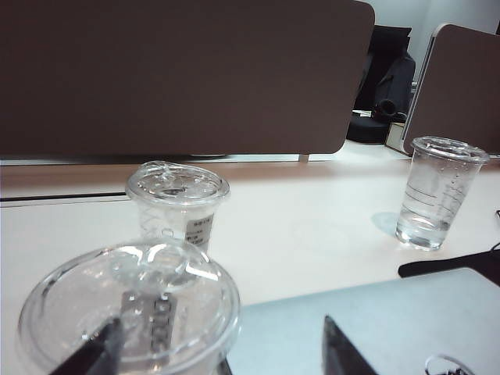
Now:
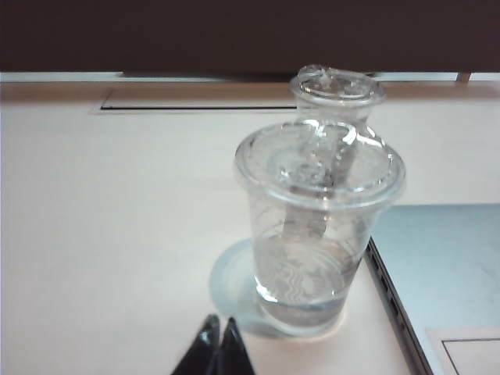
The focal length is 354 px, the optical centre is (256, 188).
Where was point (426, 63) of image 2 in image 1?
[271, 147]
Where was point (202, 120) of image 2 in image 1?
[29, 214]
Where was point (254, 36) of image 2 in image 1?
[98, 118]
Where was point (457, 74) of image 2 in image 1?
[298, 155]
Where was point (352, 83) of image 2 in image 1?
[196, 181]
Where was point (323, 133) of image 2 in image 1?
[148, 265]
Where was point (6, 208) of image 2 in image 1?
out of view
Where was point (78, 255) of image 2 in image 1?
out of view
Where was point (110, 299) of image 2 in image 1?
out of view
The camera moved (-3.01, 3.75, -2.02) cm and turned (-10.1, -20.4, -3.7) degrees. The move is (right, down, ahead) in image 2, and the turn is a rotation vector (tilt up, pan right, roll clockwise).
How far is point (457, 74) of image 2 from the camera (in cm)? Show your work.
In image 1: (298, 155)
Lens distortion: small
With the camera's turn undone = (298, 155) rotated by (10.1, 20.4, 3.7) degrees = (447, 89)
Parallax in y = 89 - 74 = 15 px
Pixels from centre = 89 - 188 = -99 px
Depth = (focal length * move down - pixels from centre * move ahead) / parallax = (354 * 3.75 - (-99) * (-2.02)) / 15 = (1327.5 - 199.98) / 15 = 1127.52 / 15 = 75.2 cm
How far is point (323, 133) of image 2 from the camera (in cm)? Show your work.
In image 1: (148, 265)
Lens distortion: small
With the camera's turn undone = (148, 265) rotated by (10.1, 20.4, 3.7) degrees = (276, 196)
Parallax in y = 196 - 133 = 63 px
Pixels from centre = 196 - 188 = 8 px
Depth = (focal length * move down - pixels from centre * move ahead) / parallax = (354 * 3.75 - 8 * (-2.02)) / 63 = (1327.5 - (-16.16)) / 63 = 1343.66 / 63 = 21.3 cm
